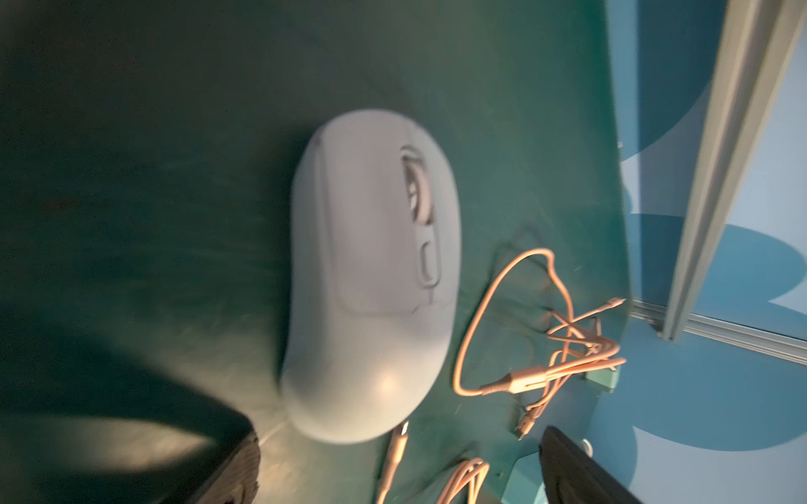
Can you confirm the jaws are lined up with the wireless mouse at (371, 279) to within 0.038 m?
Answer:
No.
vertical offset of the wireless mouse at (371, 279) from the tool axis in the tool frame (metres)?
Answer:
up by 0.05
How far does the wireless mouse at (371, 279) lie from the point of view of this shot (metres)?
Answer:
0.08
